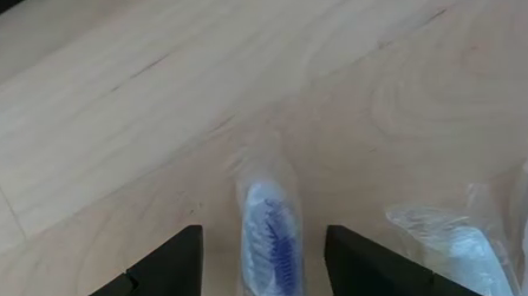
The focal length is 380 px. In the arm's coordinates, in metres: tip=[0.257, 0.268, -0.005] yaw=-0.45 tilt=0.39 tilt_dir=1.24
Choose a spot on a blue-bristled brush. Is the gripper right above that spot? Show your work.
Blue-bristled brush: at (274, 264)
Where the gripper would land: (262, 237)
Gap right in the picture ≈ 0.003 m
Gap up in the picture ≈ -0.006 m
Picture right, in the arm's axes = (cos(yaw), sin(yaw)) = (cos(-0.45), sin(-0.45)) = (0.900, -0.435)
Picture up, in the arm's axes = (-sin(yaw), cos(yaw)) = (0.435, 0.900)
Move = gap right × picture right + gap up × picture up = 0.003 × (0.900, -0.435) + (-0.006) × (0.435, 0.900) = (0.000, -0.007) m
New position = tip + move = (0.257, 0.268) + (0.000, -0.007) = (0.257, 0.261) m
Length of the move = √(0.000² + (-0.007)²) = 0.007 m
Lined up (within 0.02 m)? 0.007 < 0.02, so yes
